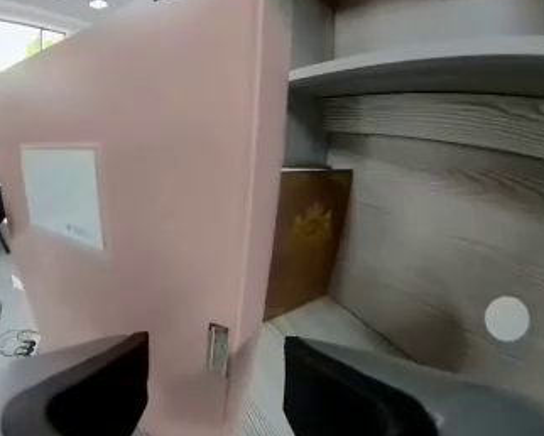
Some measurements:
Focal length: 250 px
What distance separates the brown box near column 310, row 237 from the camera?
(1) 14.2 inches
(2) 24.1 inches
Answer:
1
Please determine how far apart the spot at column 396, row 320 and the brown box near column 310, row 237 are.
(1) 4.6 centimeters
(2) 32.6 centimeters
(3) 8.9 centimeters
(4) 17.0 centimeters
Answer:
4
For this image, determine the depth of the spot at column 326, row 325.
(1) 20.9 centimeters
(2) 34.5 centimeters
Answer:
2
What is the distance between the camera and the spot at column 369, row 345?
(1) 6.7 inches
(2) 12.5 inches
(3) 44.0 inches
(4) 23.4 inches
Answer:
2
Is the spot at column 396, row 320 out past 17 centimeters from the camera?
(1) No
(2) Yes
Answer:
2
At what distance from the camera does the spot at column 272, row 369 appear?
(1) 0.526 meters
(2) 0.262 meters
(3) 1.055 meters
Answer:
2
